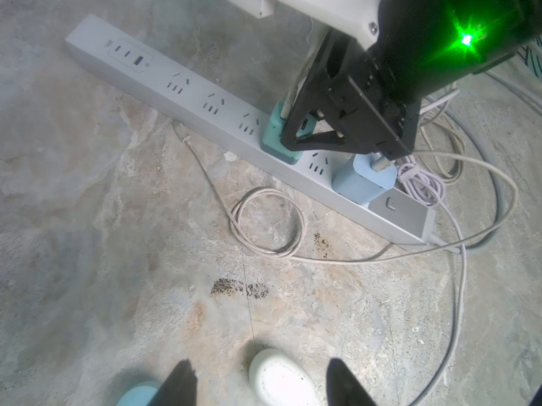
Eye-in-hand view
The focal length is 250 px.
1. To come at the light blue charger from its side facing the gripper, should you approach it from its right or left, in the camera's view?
left
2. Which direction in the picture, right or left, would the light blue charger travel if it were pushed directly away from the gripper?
right
